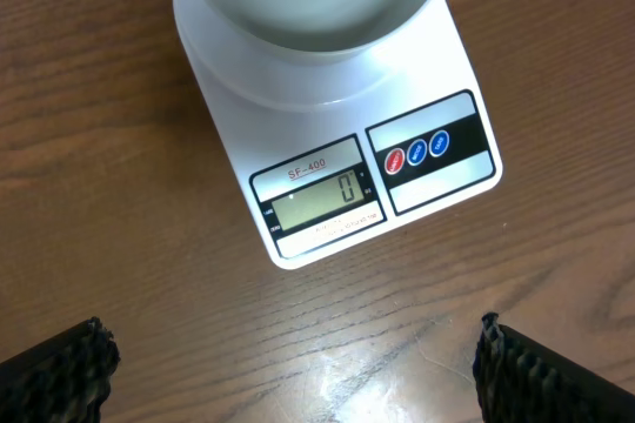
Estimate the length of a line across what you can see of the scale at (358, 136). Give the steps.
True span: about 15.0 cm
Edge pixels: (222, 140), (461, 44)
Span in pixels = sqrt((461 - 222)^2 + (140 - 44)^2) = 258 px
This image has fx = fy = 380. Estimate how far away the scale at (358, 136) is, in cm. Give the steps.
Distance from the camera = focal length * true span / span in pixels = 380 * 15.0 / 258 = 22.1 cm
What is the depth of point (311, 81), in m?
0.200
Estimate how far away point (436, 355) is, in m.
0.244
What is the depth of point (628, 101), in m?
0.248
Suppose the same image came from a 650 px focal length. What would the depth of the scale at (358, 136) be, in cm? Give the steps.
Distance from the camera = focal length * true span / span in pixels = 650 * 15.0 / 258 = 37.8 cm
